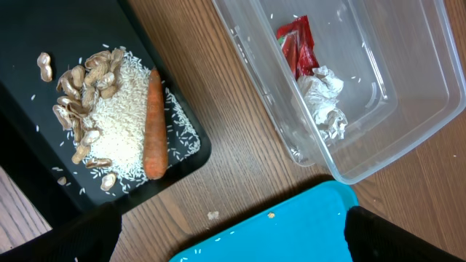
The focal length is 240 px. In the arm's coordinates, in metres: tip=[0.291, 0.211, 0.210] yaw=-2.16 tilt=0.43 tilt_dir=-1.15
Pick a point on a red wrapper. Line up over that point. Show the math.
Red wrapper: at (293, 33)
Spot straight below the gripper: (193, 142)
Error right in the image ≈ 0.120 m
Error up in the image ≈ 0.138 m
Image right, in the arm's axes = (cos(yaw), sin(yaw)) = (cos(-2.16), sin(-2.16)) = (-0.556, -0.831)
Image up, in the arm's axes = (-sin(yaw), cos(yaw)) = (0.831, -0.556)
Move = error right × image right + error up × image up = 0.120 × (-0.556, -0.831) + 0.138 × (0.831, -0.556) = (0.048, -0.176) m
Goal = tip + move = (0.291, 0.211) + (0.048, -0.176) = (0.339, 0.035) m
Length of the move = √(0.048² + (-0.176)²) = 0.182 m
Already lined up (within 0.02 m)? 0.182 ≥ 0.02, so no
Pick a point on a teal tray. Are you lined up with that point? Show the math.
Teal tray: at (300, 236)
Spot straight below the gripper: (193, 142)
Error right in the image ≈ 0.158 m
Error up in the image ≈ -0.146 m
Image right, in the arm's axes = (cos(yaw), sin(yaw)) = (cos(-2.16), sin(-2.16)) = (-0.556, -0.831)
Image up, in the arm's axes = (-sin(yaw), cos(yaw)) = (0.831, -0.556)
Move = error right × image right + error up × image up = 0.158 × (-0.556, -0.831) + (-0.146) × (0.831, -0.556) = (-0.209, -0.050) m
Goal = tip + move = (0.291, 0.211) + (-0.209, -0.050) = (0.082, 0.161) m
Length of the move = √((-0.209)² + (-0.050)²) = 0.215 m
Lined up (within 0.02 m)? 0.215 ≥ 0.02, so no
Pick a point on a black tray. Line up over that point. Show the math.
Black tray: at (63, 28)
Spot straight below the gripper: (193, 142)
Error right in the image ≈ -0.140 m
Error up in the image ≈ 0.128 m
Image right, in the arm's axes = (cos(yaw), sin(yaw)) = (cos(-2.16), sin(-2.16)) = (-0.556, -0.831)
Image up, in the arm's axes = (-sin(yaw), cos(yaw)) = (0.831, -0.556)
Move = error right × image right + error up × image up = -0.140 × (-0.556, -0.831) + 0.128 × (0.831, -0.556) = (0.184, 0.045) m
Goal = tip + move = (0.291, 0.211) + (0.184, 0.045) = (0.475, 0.256) m
Length of the move = √(0.184² + 0.045²) = 0.189 m
Already lined up (within 0.02 m)? 0.189 ≥ 0.02, so no
